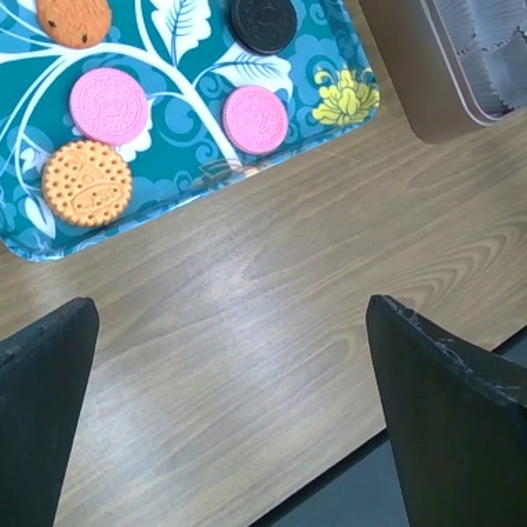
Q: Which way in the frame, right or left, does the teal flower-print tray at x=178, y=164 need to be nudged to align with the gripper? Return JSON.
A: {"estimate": "right"}
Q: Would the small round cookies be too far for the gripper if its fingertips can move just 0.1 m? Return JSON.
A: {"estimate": true}
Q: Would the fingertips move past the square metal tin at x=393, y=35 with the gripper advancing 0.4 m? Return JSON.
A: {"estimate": true}
